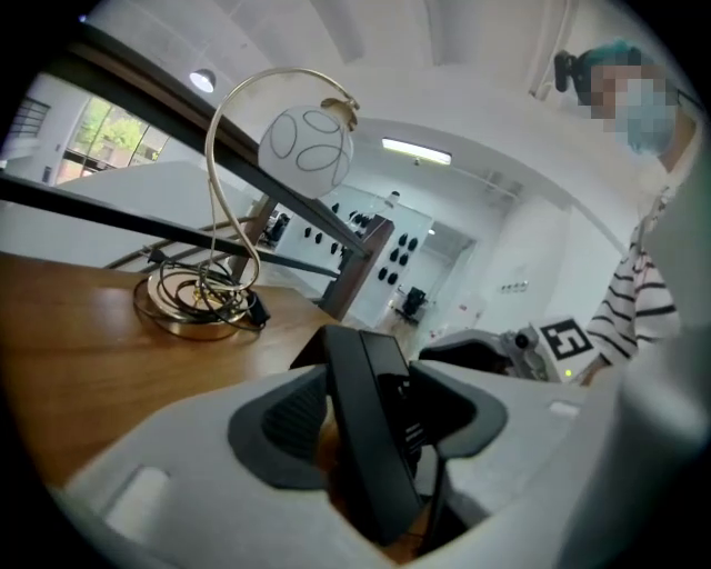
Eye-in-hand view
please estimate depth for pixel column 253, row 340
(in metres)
0.21 m
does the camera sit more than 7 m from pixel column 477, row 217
no
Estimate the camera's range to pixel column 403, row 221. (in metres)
3.12 m
